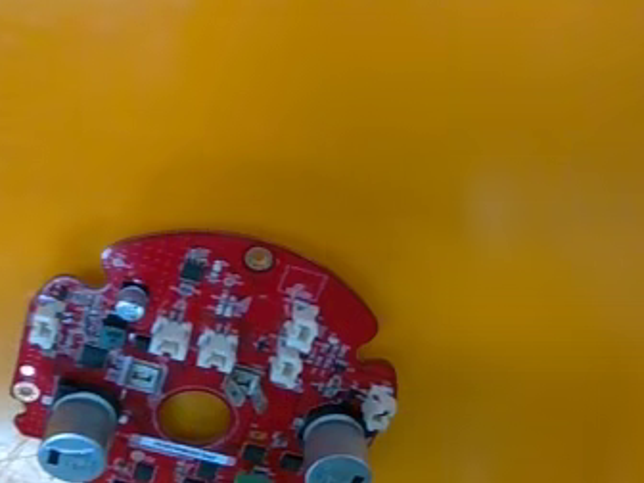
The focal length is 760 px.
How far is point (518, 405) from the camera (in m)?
0.206
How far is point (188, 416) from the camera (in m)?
0.192
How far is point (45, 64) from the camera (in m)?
0.163
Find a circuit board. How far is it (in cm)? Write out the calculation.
Location: (202, 384)
Edges: (29, 304), (368, 446)
Apparent size = sqrt((368 - 29)**2 + (446 - 304)**2) = 368 px
Actual size ~ 8.9 cm
Distance from the camera = focal length * actual size / apparent size = 760 * 8.9 / 368 = 18.4 cm
